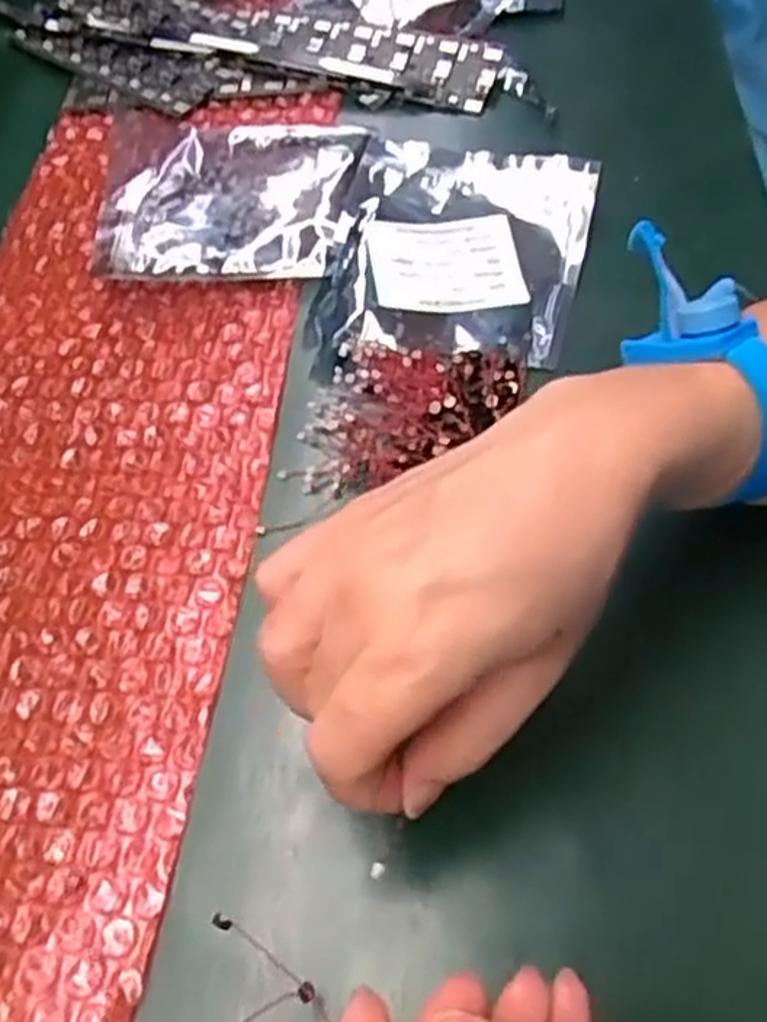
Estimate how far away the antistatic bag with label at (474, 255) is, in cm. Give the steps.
Edges: (337, 255), (586, 255)
Physical size ≈ 9.8 cm
Size in the image = 586 - 337 = 249 px
Focal length ≈ 940 px
Depth = focal length · physical size / size in the image = 940 · 9.8 / 249 = 37.0 cm
